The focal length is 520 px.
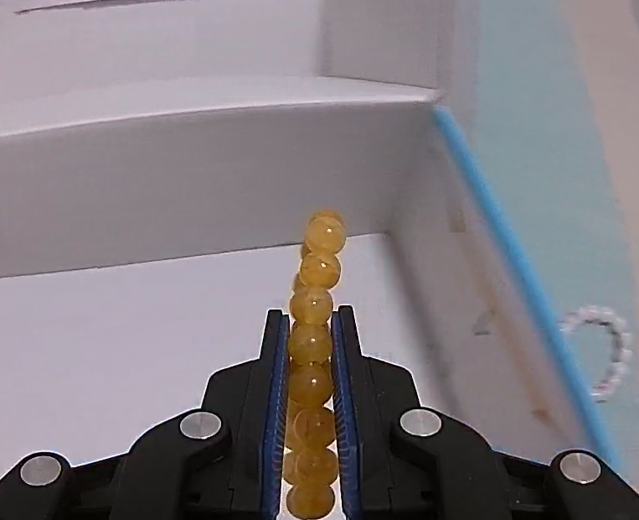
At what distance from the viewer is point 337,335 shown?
108mm

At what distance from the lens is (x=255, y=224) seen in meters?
0.312

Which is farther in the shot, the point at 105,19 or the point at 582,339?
the point at 105,19

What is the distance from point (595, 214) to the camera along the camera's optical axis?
1.288 ft

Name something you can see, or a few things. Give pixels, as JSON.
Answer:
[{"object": "yellow bead bracelet", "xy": [314, 368]}]

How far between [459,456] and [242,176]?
0.226 m

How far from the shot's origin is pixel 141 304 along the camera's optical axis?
301 millimetres

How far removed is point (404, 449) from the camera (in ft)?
0.247

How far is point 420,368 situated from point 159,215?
0.178 meters

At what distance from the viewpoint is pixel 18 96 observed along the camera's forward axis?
387mm

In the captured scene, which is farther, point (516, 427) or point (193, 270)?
point (193, 270)

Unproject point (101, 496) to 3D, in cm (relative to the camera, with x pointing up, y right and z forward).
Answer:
(-3.7, -3.3, 6.8)

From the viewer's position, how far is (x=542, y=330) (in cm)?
20.0

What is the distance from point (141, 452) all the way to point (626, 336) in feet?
1.176

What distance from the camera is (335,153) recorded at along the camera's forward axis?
10.96 inches

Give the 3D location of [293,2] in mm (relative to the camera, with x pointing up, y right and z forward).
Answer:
(231, -23, 425)

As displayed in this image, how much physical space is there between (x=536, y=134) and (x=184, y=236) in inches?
13.30
